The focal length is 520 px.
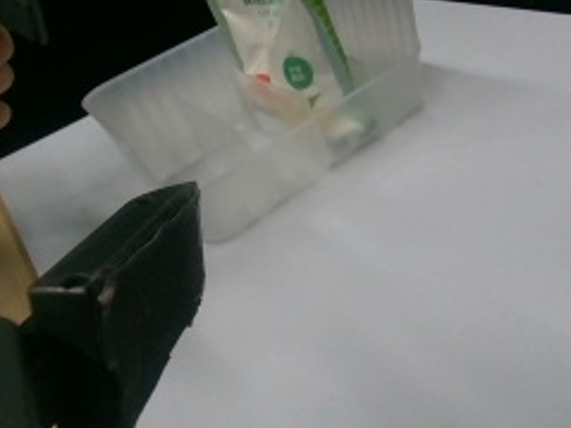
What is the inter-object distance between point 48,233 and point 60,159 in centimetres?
13.8

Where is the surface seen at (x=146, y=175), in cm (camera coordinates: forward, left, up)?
(35.2, 8.9, 2.5)

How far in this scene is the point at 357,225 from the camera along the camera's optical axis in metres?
0.338

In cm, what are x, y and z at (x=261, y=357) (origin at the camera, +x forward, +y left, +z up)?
(28.5, 1.2, -7.6)

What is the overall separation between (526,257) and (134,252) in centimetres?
25.1

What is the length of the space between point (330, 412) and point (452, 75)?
321 millimetres

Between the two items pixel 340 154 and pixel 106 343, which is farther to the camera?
pixel 340 154

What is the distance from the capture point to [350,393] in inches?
9.87

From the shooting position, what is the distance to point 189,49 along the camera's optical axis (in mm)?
441

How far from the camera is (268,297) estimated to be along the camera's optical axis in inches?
12.49

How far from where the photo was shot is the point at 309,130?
0.359 metres

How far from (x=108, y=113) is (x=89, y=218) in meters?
0.094

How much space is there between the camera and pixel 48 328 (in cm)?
6.8

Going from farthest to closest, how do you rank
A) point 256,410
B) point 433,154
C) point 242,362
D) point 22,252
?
1. point 22,252
2. point 433,154
3. point 242,362
4. point 256,410

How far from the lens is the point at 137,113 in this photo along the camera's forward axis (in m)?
0.435

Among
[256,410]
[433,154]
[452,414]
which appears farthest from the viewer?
[433,154]

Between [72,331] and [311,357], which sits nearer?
[72,331]

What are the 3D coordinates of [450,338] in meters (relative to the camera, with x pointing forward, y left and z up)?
(0.253, -0.082, -0.062)

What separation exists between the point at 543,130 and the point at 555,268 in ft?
0.433

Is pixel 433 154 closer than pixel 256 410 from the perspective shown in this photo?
No

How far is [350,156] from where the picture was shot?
401 mm

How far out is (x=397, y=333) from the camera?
10.47 inches

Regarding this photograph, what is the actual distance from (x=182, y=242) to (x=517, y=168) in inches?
11.69
